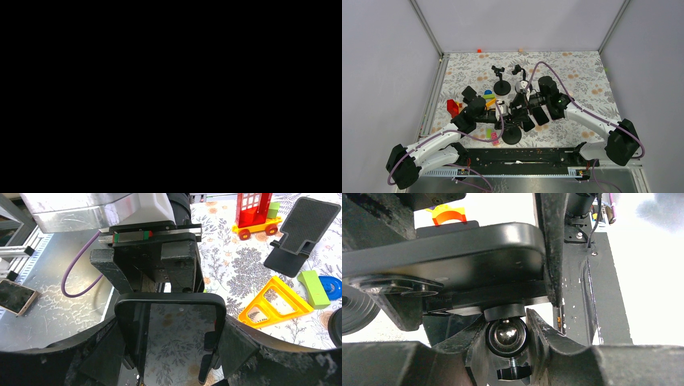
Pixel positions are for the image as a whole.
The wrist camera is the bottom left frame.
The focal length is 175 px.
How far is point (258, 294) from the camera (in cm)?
35.6
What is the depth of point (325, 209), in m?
0.296
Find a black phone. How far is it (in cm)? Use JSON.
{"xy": [182, 313], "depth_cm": 11.0}
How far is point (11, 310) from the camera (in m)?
0.491
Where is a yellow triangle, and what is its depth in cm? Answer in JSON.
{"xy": [274, 301], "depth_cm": 35.8}
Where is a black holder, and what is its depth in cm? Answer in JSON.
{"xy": [302, 229], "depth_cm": 31.8}
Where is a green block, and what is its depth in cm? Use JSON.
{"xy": [312, 288], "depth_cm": 32.9}
